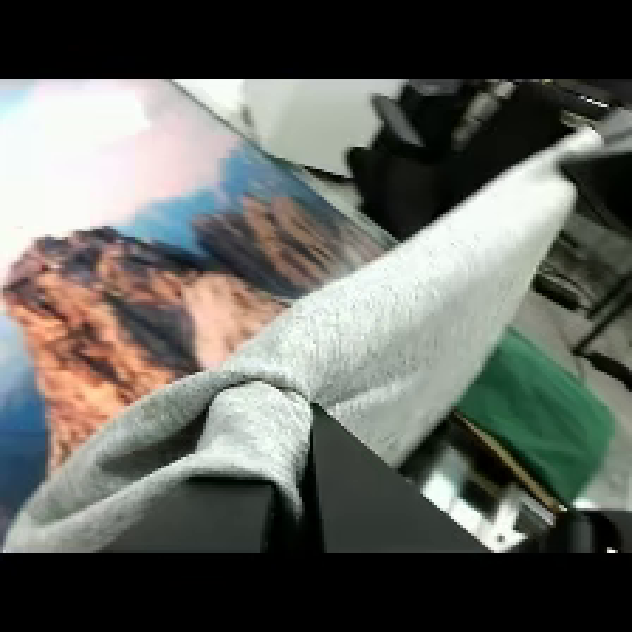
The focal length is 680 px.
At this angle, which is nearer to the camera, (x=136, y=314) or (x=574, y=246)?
(x=136, y=314)

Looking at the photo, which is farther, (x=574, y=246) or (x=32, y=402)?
(x=574, y=246)

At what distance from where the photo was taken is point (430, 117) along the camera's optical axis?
2.54m

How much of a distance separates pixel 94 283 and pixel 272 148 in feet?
1.75

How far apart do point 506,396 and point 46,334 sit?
59.5cm

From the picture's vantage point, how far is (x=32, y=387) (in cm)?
70.3

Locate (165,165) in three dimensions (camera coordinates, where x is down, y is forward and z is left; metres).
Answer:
(-0.253, 1.060, 0.203)

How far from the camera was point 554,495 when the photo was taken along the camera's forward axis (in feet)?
2.98

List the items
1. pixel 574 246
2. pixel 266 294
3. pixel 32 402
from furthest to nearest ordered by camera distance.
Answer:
1. pixel 574 246
2. pixel 266 294
3. pixel 32 402

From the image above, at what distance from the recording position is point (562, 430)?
3.034ft

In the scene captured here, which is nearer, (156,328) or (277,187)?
(156,328)

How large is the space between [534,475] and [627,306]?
179.9cm

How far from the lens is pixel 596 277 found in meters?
3.27

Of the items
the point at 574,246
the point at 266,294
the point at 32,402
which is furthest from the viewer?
the point at 574,246

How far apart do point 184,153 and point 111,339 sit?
43.1cm

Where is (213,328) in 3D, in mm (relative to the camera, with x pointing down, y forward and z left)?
(2, 878, 106)

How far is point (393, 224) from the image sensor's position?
72.74 inches

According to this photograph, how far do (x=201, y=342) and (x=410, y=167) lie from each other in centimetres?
119.2

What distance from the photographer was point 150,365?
2.598 ft

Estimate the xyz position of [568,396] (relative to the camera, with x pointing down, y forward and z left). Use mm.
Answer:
(98, 951, -384)

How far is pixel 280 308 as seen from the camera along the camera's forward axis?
96.2cm

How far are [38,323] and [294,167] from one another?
622mm

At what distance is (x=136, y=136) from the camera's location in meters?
1.07
